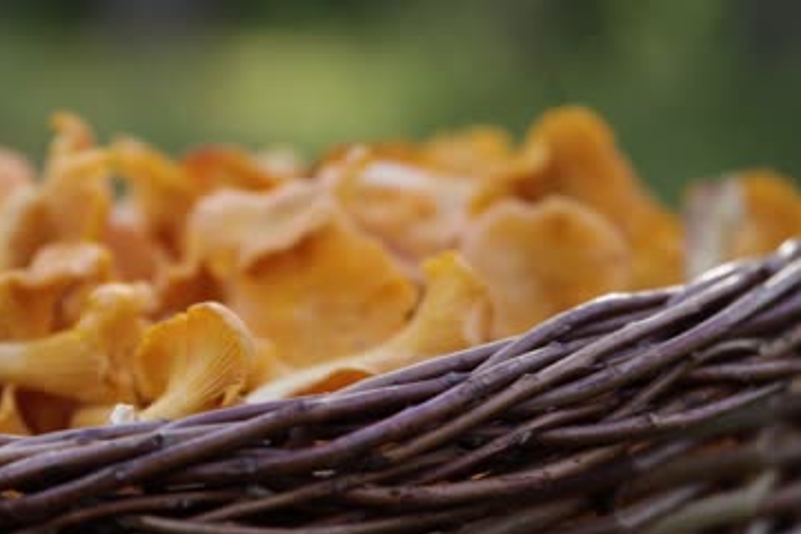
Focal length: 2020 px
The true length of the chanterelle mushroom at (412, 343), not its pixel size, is 6.0 centimeters.
